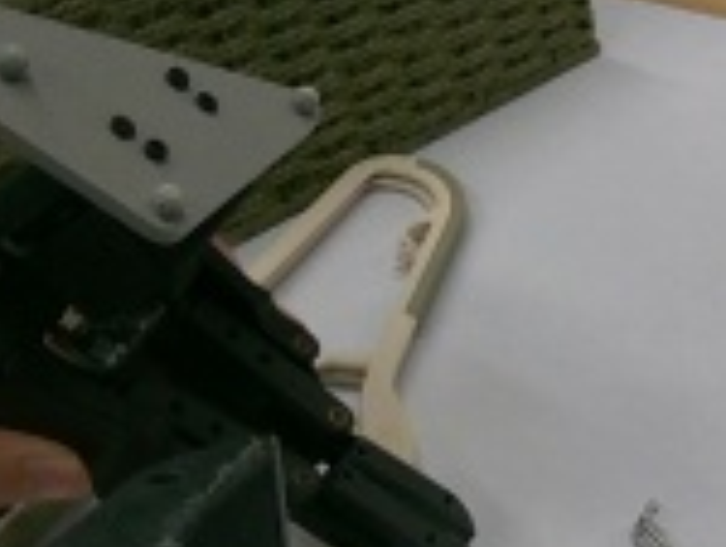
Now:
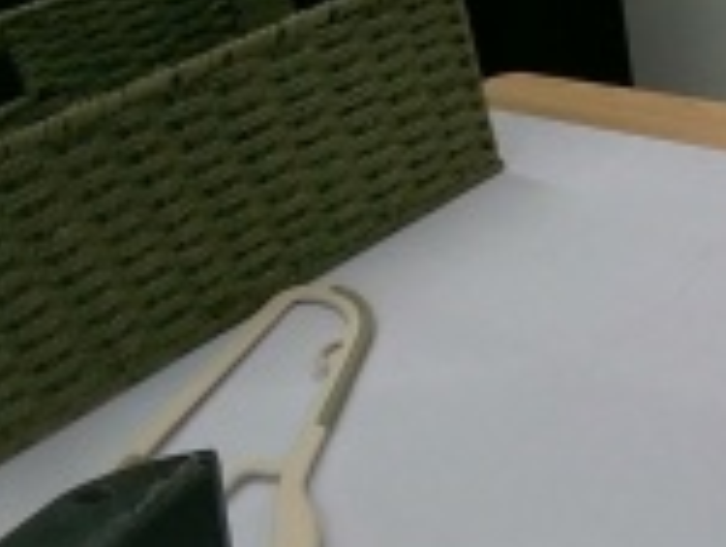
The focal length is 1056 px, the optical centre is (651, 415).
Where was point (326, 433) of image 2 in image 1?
[418, 325]
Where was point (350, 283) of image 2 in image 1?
[437, 159]
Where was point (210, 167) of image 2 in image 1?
[286, 25]
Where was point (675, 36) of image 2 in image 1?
out of view
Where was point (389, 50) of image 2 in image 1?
out of view
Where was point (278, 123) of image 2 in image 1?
out of view
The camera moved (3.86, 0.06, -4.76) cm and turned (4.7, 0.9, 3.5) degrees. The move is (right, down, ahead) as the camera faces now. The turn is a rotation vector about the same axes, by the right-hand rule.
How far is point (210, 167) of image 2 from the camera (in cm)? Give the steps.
Same point in image 1: (286, 25)
Lens distortion: small
With the camera's turn undone = (286, 25) rotated by (-4.7, -0.9, -3.5) degrees = (257, 142)
Parallax in x = 257 − 210 = 47 px
Pixels from centre = 257 − 651 = -394 px
Depth = (focal length × move right − pixels from centre × move ahead) ÷ parallax = (1056 × 3.86 − (-394) × (-4.76)) ÷ 47 = (4076.16 − 1875.44) ÷ 47 = 2200.72 ÷ 47 = 46.8 cm
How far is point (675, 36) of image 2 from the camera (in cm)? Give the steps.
Same point in image 1: out of view, so can't triangulate
Depth by eye ≈ 181.4 cm
